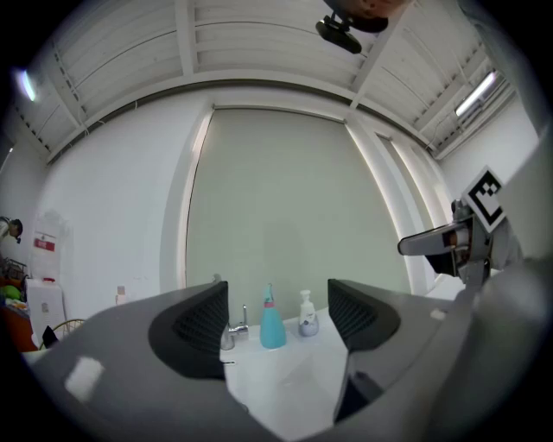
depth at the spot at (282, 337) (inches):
12.6
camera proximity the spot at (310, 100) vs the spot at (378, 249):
spot at (378, 249)
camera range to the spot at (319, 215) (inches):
30.5
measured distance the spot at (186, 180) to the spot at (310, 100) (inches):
56.9
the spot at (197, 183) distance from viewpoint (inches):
27.7
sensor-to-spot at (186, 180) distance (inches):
25.6
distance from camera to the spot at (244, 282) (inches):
22.3
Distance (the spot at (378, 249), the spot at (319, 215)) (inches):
20.1
